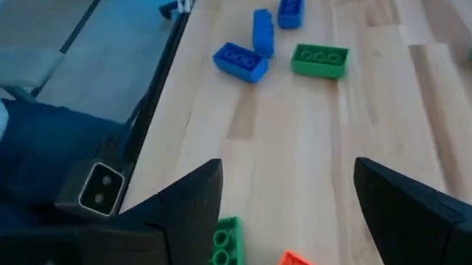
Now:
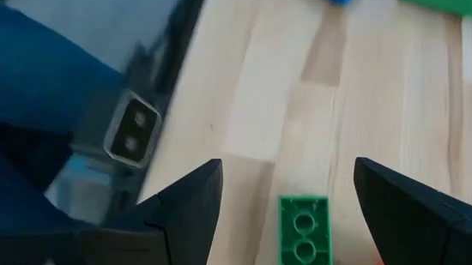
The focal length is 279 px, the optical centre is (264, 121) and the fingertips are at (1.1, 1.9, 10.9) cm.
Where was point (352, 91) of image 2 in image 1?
[263, 141]
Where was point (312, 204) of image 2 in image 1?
[226, 224]
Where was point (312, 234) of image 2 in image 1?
[226, 246]
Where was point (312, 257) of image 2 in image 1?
[226, 263]
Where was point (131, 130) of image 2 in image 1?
[100, 189]
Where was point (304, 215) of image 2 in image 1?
[221, 232]
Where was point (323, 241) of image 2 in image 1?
[234, 251]
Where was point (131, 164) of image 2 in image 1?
[99, 214]
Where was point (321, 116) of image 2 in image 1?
[241, 162]
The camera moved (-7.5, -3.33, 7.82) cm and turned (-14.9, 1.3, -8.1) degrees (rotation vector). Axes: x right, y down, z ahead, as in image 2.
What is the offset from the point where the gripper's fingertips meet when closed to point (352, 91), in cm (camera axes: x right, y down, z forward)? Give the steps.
Match in image 1: (263, 141)
Lens distortion: small
Without the rotation = (263, 141) rotated by (14.9, -1.3, 8.1) degrees = (259, 67)
Parallax in x = 259 - 352 = -93 px
Pixels from centre = 259 - 264 = -5 px
Depth = (focal length × move right - pixels from centre × move ahead) / parallax = (279 × (-7.5) - (-5) × 7.82) / (-93) = (-2092.5 - (-39.1)) / (-93) = -2053.4 / (-93) = 22.1 cm
Right of the camera = (x - centre x) × depth / focal length = (352 - 264) × 22.1 / 279 = 7.0 cm
Down from the camera = (y - centre y) × depth / focal length = (91 - 121) × 22.1 / 279 = -2.4 cm
Offset = (right, down, depth) - fingertips = (7.0, -2.4, 22.1) - (1.1, 1.9, 10.9) = (5.9, -4.3, 11.2) cm
Between the fingers? no
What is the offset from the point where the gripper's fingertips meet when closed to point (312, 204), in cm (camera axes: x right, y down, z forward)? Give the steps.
Match in image 1: (226, 224)
Lens distortion: small
Without the rotation = (226, 224) rotated by (14.9, -1.3, 8.1) degrees = (213, 141)
Parallax in x = 213 - 312 = -99 px
Pixels from centre = 213 - 264 = -51 px
Depth = (focal length × move right - pixels from centre × move ahead) / parallax = (279 × (-7.5) - (-51) × 7.82) / (-99) = (-2092.5 - (-398.82)) / (-99) = -1693.68 / (-99) = 17.1 cm
Right of the camera = (x - centre x) × depth / focal length = (312 - 264) × 17.1 / 279 = 2.9 cm
Down from the camera = (y - centre y) × depth / focal length = (204 - 121) × 17.1 / 279 = 5.1 cm
Offset = (right, down, depth) - fingertips = (2.9, 5.1, 17.1) - (1.1, 1.9, 10.9) = (1.8, 3.2, 6.2) cm
Between the fingers? no
